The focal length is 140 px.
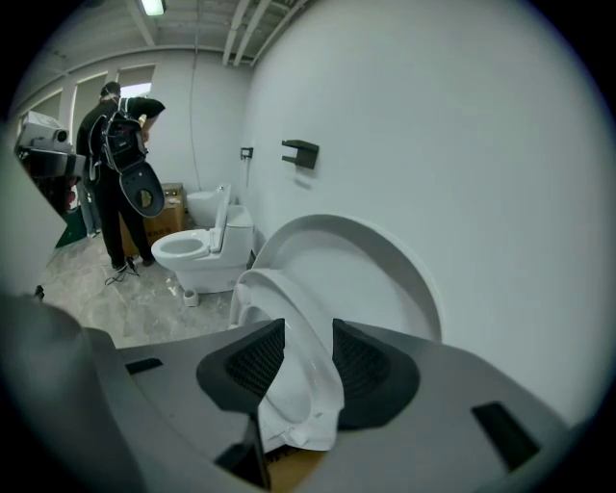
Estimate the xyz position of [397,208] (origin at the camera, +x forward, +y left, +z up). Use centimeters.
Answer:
(30.3, -21.4, 9.7)

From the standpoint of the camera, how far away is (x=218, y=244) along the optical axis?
0.893 metres

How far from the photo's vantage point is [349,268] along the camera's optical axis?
18.4 centimetres

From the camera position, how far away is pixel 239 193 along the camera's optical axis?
6.160 feet

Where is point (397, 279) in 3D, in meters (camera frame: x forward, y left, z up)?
(0.135, -0.094, -0.031)

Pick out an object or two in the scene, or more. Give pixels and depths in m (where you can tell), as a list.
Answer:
- wall (462, 144)
- raised toilet seat (293, 328)
- lid (384, 278): 0.150 m

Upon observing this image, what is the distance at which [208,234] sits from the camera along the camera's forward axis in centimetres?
99.6

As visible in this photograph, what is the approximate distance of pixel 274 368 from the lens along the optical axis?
8.7 cm

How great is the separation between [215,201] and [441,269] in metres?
2.185

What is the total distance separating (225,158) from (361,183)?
241.9 cm

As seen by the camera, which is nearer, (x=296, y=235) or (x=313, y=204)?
(x=296, y=235)

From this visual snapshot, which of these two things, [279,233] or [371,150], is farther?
[371,150]

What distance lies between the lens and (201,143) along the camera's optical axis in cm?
161.7

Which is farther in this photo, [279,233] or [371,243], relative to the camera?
[279,233]

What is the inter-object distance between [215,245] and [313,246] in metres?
0.919

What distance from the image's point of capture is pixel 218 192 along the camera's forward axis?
1.660m

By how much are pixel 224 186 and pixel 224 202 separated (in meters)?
1.174

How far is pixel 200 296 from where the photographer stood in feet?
3.206
